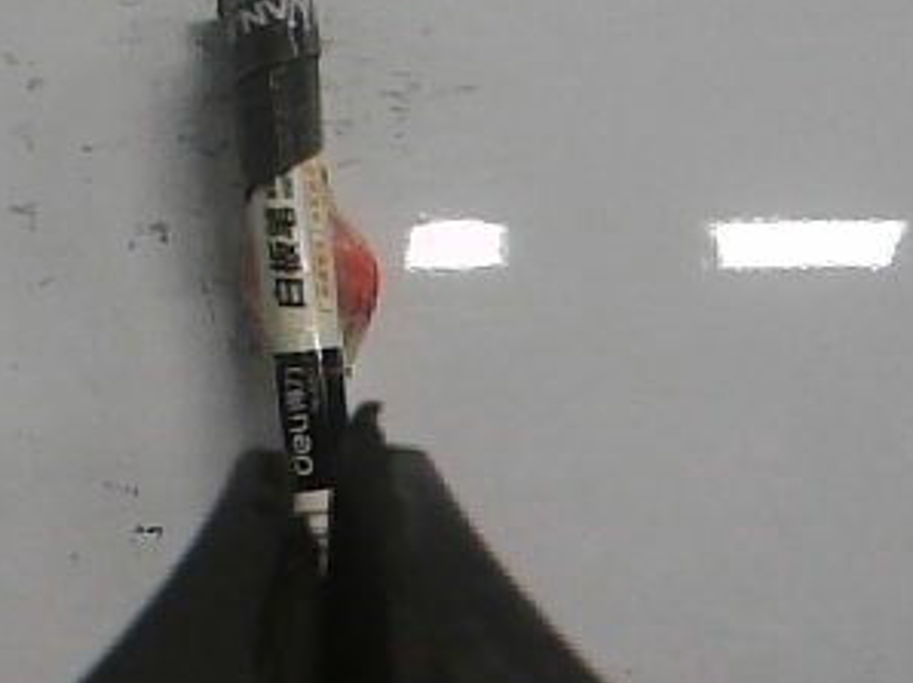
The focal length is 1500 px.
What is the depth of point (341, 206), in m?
0.338
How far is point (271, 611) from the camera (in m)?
0.098
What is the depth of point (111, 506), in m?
0.334
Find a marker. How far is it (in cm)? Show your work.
Position in the image: (265, 7)
Edge pixels: (253, 258), (335, 248)
Size in pixels = √((335 - 253)² + (258 - 248)²) = 83 px
Real size ≈ 1.4 cm
Distance = focal length · real size / size in pixels = 1500 · 1.4 / 83 = 25.3 cm
